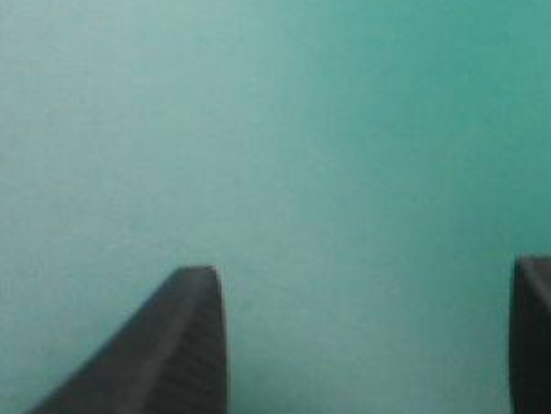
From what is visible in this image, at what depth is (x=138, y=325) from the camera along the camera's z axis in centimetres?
10.3

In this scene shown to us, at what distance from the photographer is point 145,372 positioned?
9.3cm

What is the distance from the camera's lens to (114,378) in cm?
9.3

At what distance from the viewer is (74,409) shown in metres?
0.09

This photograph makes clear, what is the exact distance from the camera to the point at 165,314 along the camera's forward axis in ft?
0.34
